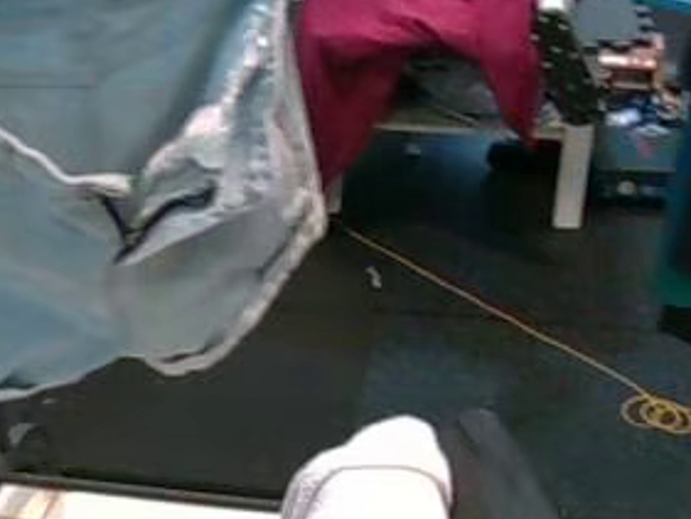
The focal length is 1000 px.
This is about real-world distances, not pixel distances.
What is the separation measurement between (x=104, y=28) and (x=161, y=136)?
0.260ft

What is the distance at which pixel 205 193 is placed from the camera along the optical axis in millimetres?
578

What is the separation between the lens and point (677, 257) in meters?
0.577

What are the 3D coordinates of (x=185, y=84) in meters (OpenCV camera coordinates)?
(-0.098, -0.106, 0.622)

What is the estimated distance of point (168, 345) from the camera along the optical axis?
649 mm

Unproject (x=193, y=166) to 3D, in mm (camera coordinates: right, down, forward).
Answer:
(-89, -53, 587)

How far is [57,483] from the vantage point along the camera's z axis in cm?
113.3

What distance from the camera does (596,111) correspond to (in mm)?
1441

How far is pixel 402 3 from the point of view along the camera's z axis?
5.050ft

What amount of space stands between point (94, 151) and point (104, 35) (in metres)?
0.068

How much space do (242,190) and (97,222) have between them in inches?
3.23

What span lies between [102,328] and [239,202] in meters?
0.130

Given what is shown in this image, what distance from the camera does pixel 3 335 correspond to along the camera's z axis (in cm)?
59.8

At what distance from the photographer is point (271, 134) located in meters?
0.571

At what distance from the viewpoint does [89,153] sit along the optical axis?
599 millimetres

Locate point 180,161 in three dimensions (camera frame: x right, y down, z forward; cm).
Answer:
(-9.6, -5.7, 59.0)
